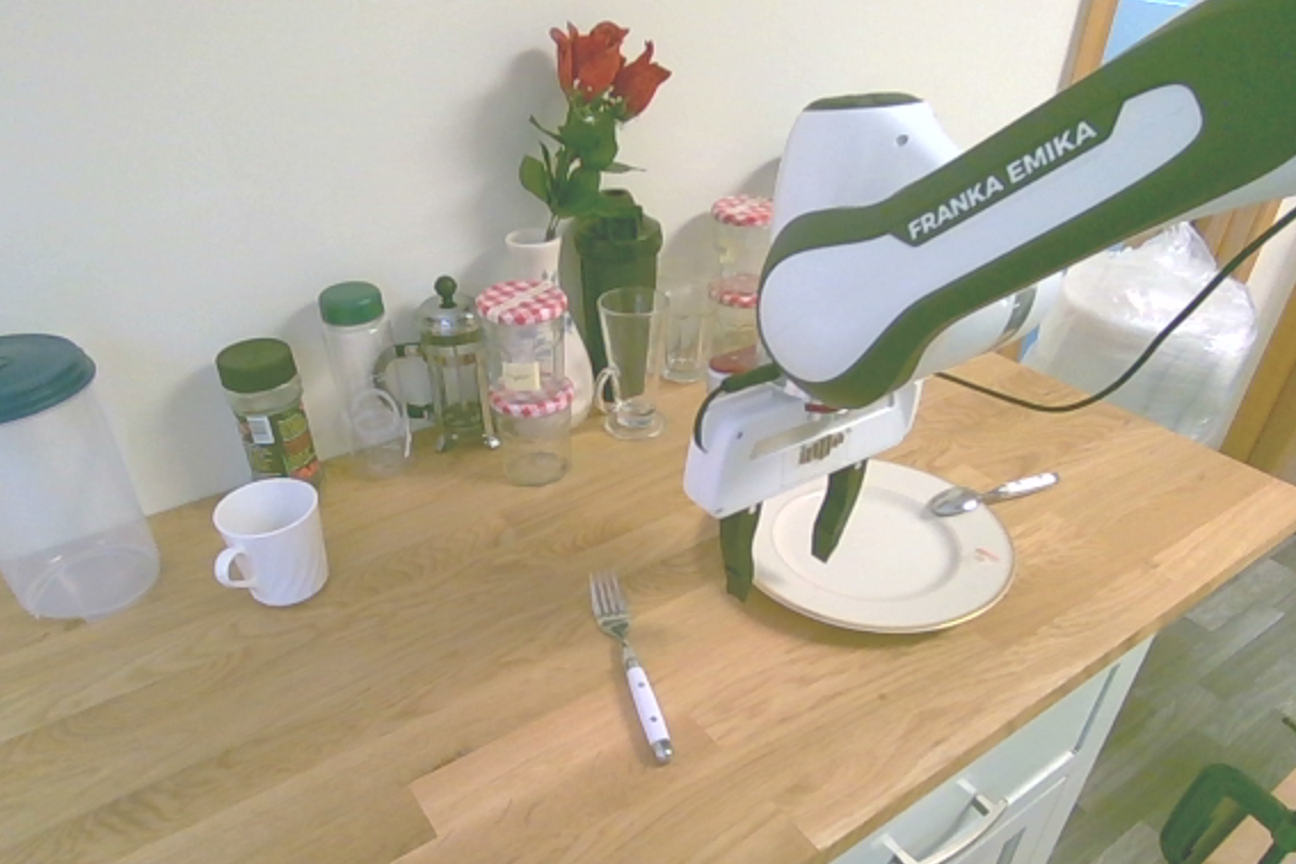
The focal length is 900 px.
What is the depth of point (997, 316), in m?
0.46
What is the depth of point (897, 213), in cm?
39.2
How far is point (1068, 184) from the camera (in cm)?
34.0
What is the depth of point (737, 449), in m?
0.58
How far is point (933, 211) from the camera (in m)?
0.38
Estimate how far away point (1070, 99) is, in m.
0.33
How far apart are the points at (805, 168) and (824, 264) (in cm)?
12.3
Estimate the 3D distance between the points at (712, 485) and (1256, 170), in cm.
33.5
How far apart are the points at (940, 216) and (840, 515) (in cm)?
34.8
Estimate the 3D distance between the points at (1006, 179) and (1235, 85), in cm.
7.7
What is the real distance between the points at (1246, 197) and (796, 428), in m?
0.31
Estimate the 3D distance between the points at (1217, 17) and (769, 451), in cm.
34.0
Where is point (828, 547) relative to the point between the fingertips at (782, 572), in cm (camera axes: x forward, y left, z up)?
0.5, -3.8, 2.0
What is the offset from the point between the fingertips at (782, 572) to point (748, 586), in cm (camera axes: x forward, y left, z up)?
-3.5, 3.3, -0.9
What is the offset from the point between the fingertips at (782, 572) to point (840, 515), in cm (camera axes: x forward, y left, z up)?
-1.5, -4.2, 4.5
